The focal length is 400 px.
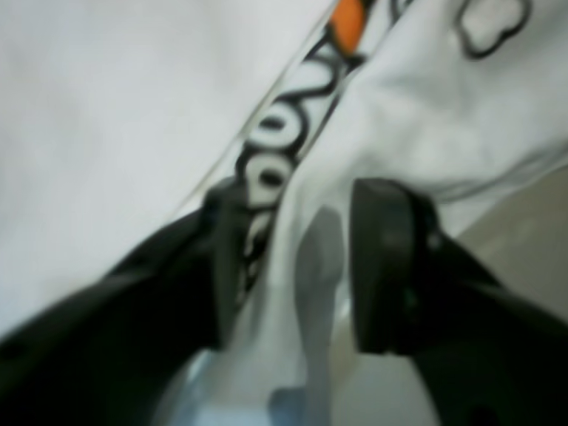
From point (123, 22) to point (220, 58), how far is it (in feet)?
0.110

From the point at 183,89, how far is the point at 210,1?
0.110ft

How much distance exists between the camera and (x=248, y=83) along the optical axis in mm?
157

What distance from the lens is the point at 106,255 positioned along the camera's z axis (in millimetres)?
150

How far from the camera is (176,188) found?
15.3 centimetres

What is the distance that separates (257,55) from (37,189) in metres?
0.091

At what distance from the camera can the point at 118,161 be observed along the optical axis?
0.490 ft

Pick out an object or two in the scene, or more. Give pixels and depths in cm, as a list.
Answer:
- t-shirt [18, 116]: 14.3 cm

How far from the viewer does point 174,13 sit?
0.496 ft

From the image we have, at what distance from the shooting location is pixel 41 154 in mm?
145

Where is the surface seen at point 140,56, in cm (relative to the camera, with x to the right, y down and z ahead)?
(-5.0, -5.5, 14.9)

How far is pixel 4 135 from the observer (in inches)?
5.60

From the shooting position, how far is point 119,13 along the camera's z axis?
0.481ft

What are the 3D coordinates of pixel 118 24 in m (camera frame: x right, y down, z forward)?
(-0.056, -0.064, 0.147)

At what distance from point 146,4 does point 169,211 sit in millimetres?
73
